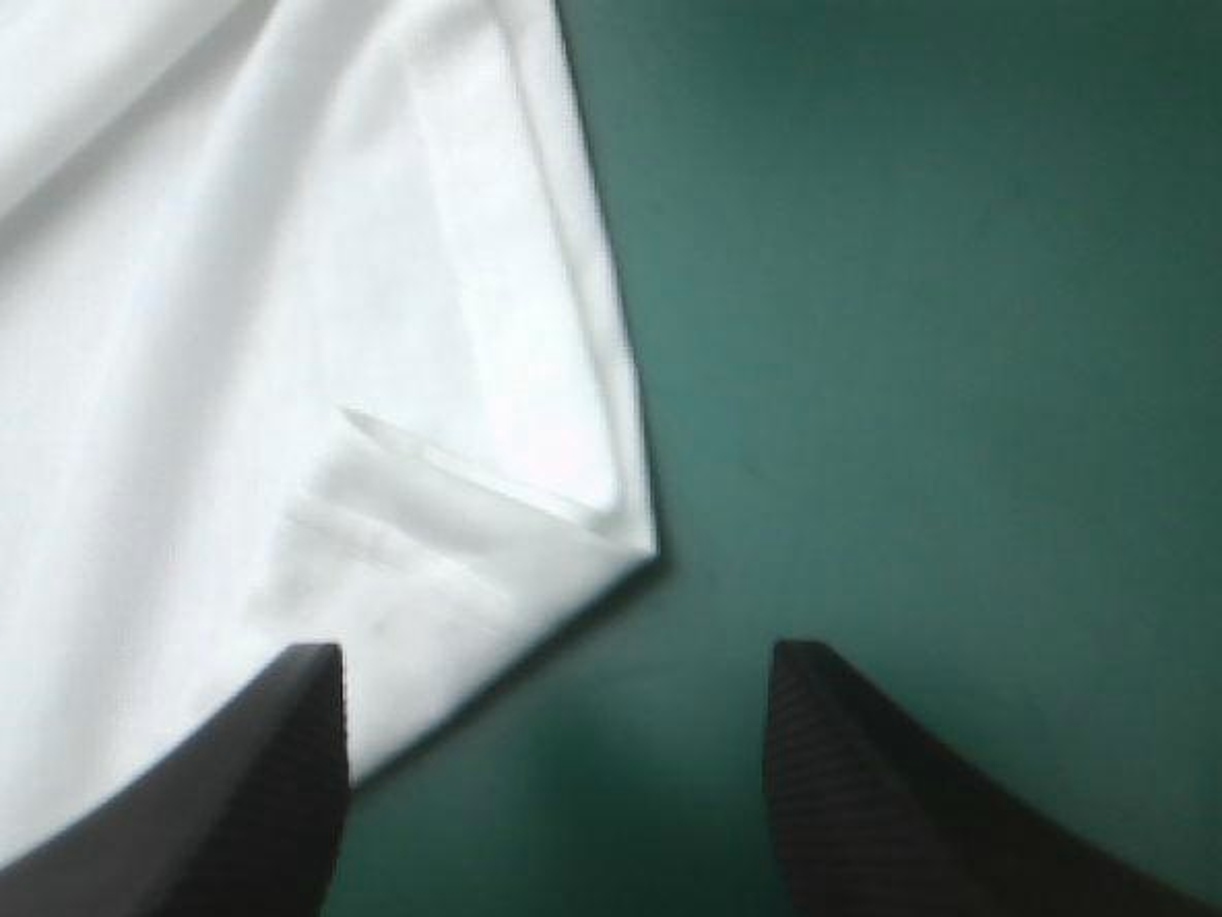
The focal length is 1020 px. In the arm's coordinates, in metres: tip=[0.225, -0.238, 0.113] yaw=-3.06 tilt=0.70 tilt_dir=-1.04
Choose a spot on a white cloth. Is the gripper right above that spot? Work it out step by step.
White cloth: at (265, 360)
Spot straight below the gripper: (653, 710)
Offset right in the picture ≈ -0.073 m
Offset up in the picture ≈ 0.067 m
Picture right, in the arm's axes = (cos(yaw), sin(yaw)) = (cos(-3.06), sin(-3.06)) = (-0.997, -0.082)
Picture up, in the arm's axes = (-sin(yaw), cos(yaw)) = (0.082, -0.997)
Move = offset right × picture right + offset up × picture up = -0.073 × (-0.997, -0.082) + 0.067 × (0.082, -0.997) = (0.078, -0.061) m
New position = tip + move = (0.225, -0.238) + (0.078, -0.061) = (0.303, -0.299) m
Length of the move = √(0.078² + (-0.061)²) = 0.099 m
Lined up (within 0.02 m)? 0.099 ≥ 0.02, so no
